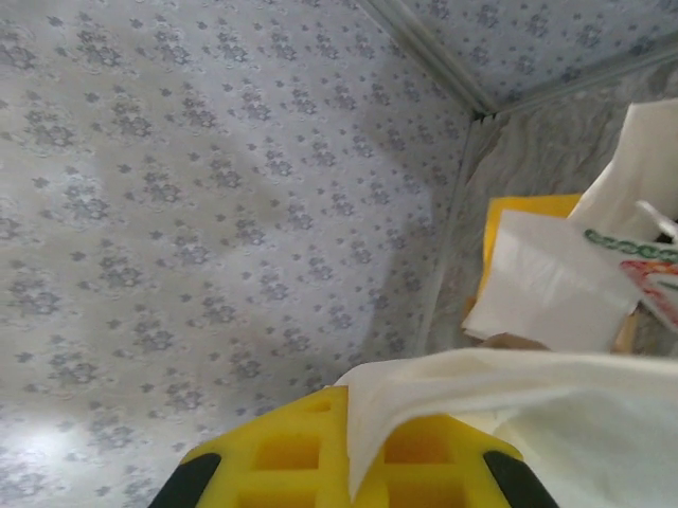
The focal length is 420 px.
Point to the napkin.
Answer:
(509, 397)

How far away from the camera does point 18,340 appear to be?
1.403 feet

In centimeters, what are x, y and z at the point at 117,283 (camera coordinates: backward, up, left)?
(-48.6, -3.3, 26.7)

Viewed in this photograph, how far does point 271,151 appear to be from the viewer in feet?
2.033

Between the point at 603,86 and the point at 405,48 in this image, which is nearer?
the point at 603,86

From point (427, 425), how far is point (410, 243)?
72.3 cm

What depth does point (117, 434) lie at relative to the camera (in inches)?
18.73

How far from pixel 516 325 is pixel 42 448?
0.578 m

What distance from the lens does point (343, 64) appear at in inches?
28.07

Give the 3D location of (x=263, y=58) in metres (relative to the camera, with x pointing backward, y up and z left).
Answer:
(-0.620, 0.294, 0.121)

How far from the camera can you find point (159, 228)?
1.700 feet

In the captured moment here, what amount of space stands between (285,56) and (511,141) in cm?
43.8

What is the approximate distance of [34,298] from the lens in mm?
438

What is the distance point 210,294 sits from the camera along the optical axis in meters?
0.552

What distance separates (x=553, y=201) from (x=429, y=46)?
16.50 inches

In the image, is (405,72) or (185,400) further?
(405,72)

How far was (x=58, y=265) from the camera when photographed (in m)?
0.453

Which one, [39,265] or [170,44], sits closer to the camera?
[39,265]
